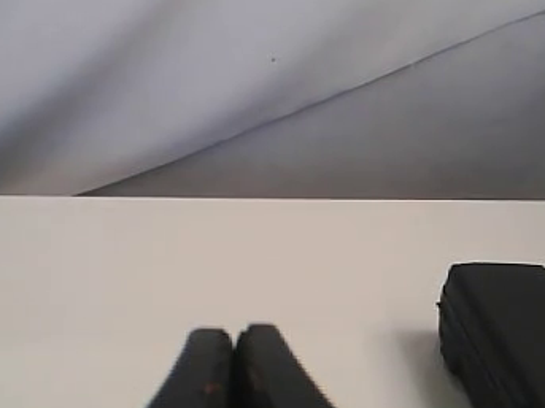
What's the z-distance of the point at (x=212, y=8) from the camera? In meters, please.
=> 0.89
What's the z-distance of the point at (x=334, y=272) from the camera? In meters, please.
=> 0.60
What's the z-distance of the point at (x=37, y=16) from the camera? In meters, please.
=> 0.85
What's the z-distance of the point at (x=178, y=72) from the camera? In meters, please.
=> 0.91
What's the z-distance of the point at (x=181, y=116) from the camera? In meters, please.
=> 0.94
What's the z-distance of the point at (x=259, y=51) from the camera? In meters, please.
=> 0.92
